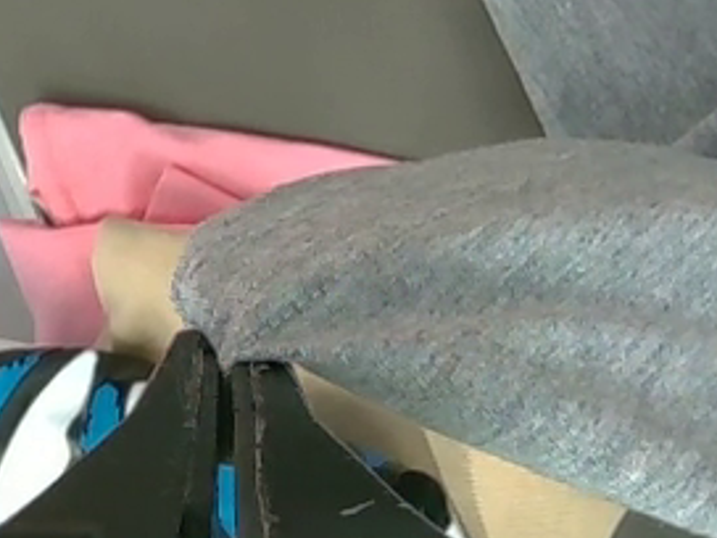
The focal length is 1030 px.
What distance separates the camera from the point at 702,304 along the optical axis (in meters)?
0.182

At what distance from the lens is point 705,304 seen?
182 millimetres

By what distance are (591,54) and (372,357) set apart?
167mm

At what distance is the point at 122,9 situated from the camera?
34.4cm

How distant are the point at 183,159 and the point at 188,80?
0.027m

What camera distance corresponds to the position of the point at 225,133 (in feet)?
1.120

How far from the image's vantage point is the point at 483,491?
28.7 centimetres

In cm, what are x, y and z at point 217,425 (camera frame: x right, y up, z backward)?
(-1.5, -1.6, -10.5)

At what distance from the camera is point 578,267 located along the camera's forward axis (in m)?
0.172

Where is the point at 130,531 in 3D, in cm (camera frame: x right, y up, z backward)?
(-1.7, -2.0, -7.7)

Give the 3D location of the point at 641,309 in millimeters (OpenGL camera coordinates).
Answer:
(46, -7, -178)

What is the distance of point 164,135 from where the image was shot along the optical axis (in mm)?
345

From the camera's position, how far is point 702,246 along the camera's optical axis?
0.587 ft

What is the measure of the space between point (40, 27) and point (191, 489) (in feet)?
1.017

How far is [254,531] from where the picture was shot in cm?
8.0
